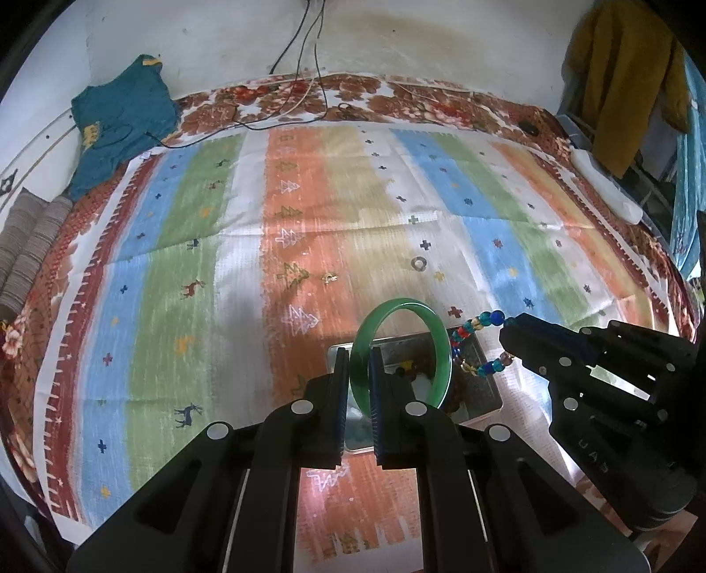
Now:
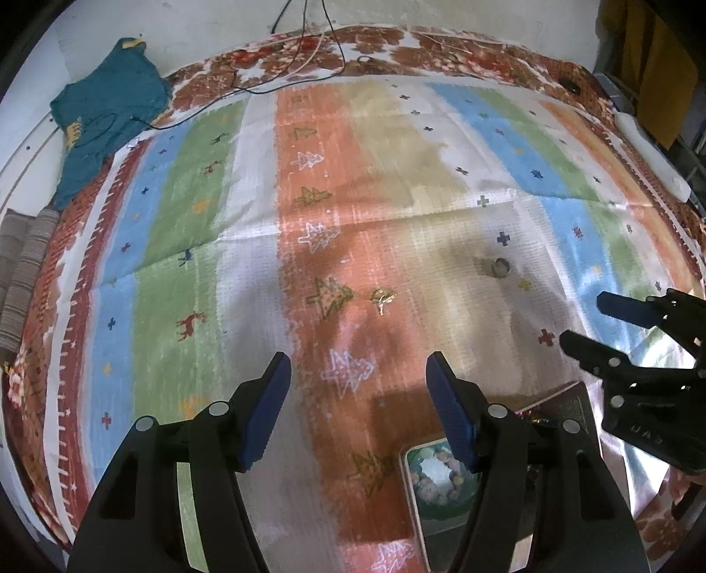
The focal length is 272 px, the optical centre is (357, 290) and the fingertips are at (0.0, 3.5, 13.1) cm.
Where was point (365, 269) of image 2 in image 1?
[319, 260]
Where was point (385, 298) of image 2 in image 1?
[331, 278]
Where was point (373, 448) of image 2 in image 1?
[313, 372]
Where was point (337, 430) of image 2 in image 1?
[288, 357]
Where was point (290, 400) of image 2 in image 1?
[258, 336]
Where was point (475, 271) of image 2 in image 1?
[399, 266]
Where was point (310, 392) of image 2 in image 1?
[272, 329]
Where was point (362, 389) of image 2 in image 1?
[309, 333]
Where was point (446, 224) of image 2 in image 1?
[381, 234]
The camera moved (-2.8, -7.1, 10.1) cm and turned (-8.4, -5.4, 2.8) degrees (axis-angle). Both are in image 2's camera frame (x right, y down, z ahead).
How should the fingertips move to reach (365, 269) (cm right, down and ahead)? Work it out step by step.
Same point in image 1: (319, 260)
Lens distortion: small
Corrected for the turn = (319, 260) rotated by (8.4, 5.4, -2.8) degrees = (342, 220)
Shift in y = 220 - 269 = -49 px
Pixels from centre = 220 - 290 = -70 px
Depth = (focal length × move down - pixels from centre × move ahead) / shift = (272 × (-7.1) - (-70) × 10.1) / (-49) = (-1931.2 - (-707)) / (-49) = -1224.2 / (-49) = 25.0 cm
Right of the camera = (x - centre x) × depth / focal length = (365 - 357) × 25.0 / 272 = 0.7 cm
Down from the camera = (y - centre y) × depth / focal length = (269 - 290) × 25.0 / 272 = -1.9 cm
From the fingertips = (right, down, depth) - fingertips = (0.7, -1.9, 25.0) - (0.0, 3.5, 13.1) = (0.7, -5.4, 11.9) cm
Between the fingers? no
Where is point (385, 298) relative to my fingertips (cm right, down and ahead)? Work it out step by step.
Same point in image 1: (331, 278)
Lens distortion: small
Corrected for the turn = (331, 278) rotated by (8.4, 5.4, -2.8) degrees = (355, 238)
Shift in y = 238 - 298 = -60 px
Pixels from centre = 238 - 290 = -52 px
Depth = (focal length × move down - pixels from centre × move ahead) / shift = (272 × (-7.1) - (-52) × 10.1) / (-60) = (-1931.2 - (-525.2)) / (-60) = -1406 / (-60) = 23.4 cm
Right of the camera = (x - centre x) × depth / focal length = (385 - 357) × 23.4 / 272 = 2.4 cm
Down from the camera = (y - centre y) × depth / focal length = (298 - 290) × 23.4 / 272 = 0.7 cm
From the fingertips = (right, down, depth) - fingertips = (2.4, 0.7, 23.4) - (0.0, 3.5, 13.1) = (2.4, -2.8, 10.3) cm
Between the fingers? no
